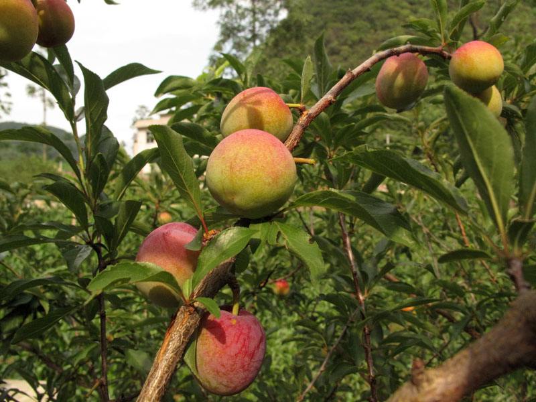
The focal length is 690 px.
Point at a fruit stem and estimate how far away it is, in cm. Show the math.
Pixel: (235, 295)
Edges: (233, 276), (236, 315)
Apparent size = √((236 − 233)² + (315 − 276)²) = 39 px
True size ≈ 2.3 cm
Distance = focal length × true size ÷ apparent size = 690 × 2.3 ÷ 39 = 40.7 cm
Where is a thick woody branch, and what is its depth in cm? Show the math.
Pixel: (348, 81)
Edges: (285, 141), (441, 47)
Apparent size = √((441 − 285)² + (141 − 47)²) = 182 px
True size ≈ 11.1 cm
Distance = focal length × true size ÷ apparent size = 690 × 11.1 ÷ 182 = 42.1 cm
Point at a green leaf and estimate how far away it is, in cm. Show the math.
Pixel: (483, 151)
Edges: (452, 85), (504, 238)
Apparent size = √((504 − 452)² + (238 − 85)²) = 162 px
True size ≈ 7.2 cm
Distance = focal length × true size ÷ apparent size = 690 × 7.2 ÷ 162 = 30.7 cm
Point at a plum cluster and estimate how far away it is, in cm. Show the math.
Pixel: (461, 72)
Edges: (376, 83), (503, 68)
Apparent size = √((503 − 376)² + (83 − 68)²) = 128 px
True size ≈ 9.6 cm
Distance = focal length × true size ÷ apparent size = 690 × 9.6 ÷ 128 = 51.8 cm
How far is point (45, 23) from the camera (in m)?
0.477
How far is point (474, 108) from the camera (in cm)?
30.0
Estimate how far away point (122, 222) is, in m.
0.470
